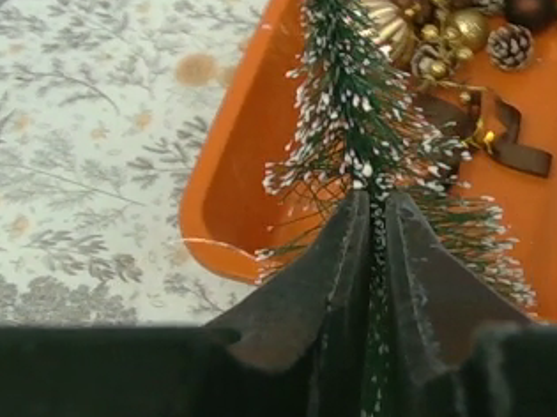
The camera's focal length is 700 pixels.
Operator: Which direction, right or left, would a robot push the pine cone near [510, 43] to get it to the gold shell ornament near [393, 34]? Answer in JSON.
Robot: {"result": "left"}
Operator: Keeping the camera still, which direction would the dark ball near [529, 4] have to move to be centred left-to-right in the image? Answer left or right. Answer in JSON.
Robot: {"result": "left"}
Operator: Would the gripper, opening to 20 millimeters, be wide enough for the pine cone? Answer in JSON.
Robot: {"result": false}
